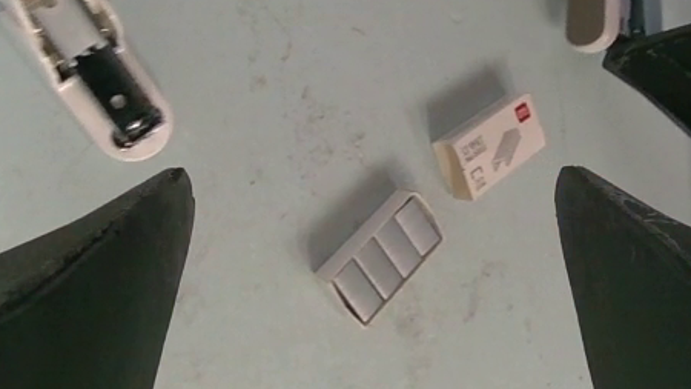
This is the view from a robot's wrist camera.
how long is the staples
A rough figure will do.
It measures roughly 6 centimetres.
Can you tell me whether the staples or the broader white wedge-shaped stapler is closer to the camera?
Looks like the broader white wedge-shaped stapler.
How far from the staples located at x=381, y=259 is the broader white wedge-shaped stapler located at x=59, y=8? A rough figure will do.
roughly 16 centimetres
